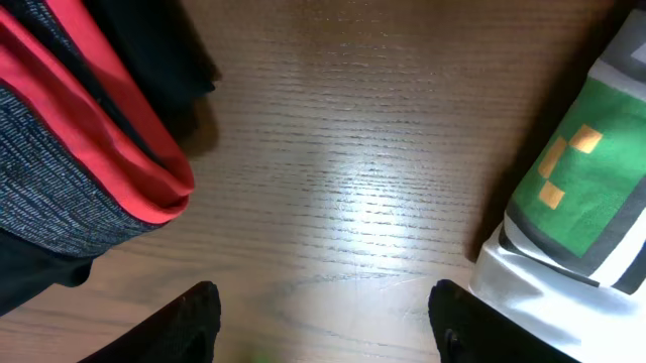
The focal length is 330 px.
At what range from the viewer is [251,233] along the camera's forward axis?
202mm

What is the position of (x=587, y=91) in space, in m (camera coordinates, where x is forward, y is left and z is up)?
(0.123, -0.100, 0.034)

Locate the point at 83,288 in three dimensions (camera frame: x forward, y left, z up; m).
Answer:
(0.241, 0.180, -0.080)

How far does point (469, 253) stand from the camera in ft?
0.64

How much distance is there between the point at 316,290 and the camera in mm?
223

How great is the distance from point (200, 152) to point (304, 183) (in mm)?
58

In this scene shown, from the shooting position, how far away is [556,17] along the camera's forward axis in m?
0.13

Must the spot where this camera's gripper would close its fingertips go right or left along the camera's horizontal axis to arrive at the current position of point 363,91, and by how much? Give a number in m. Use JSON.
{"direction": "right", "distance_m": 0.019}

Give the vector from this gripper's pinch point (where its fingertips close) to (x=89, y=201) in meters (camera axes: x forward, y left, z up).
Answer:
(0.024, 0.085, 0.027)

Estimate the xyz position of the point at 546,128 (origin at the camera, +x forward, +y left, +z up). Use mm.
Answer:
(155, -106, 25)

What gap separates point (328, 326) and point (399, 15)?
0.21 metres

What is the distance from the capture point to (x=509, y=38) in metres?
0.14

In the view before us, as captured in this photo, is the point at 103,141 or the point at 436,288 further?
the point at 103,141

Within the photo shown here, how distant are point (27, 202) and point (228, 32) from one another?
0.10m

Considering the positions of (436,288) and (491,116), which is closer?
(436,288)

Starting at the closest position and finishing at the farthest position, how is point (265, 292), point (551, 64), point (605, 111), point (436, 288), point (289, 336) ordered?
point (436, 288)
point (605, 111)
point (551, 64)
point (265, 292)
point (289, 336)

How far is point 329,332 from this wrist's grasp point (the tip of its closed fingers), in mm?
168

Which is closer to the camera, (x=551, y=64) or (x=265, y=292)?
(x=551, y=64)

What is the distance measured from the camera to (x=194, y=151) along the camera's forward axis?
177mm

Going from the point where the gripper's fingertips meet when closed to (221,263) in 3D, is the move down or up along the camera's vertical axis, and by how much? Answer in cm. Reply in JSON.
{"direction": "down", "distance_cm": 2.1}

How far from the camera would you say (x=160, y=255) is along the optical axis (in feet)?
0.71

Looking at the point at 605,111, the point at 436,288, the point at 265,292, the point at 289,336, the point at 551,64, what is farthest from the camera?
the point at 289,336

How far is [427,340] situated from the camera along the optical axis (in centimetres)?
23.9

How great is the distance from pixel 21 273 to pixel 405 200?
0.578 feet

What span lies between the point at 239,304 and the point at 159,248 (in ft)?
0.22

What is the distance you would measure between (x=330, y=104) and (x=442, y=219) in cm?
9.1

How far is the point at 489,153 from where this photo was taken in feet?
0.54
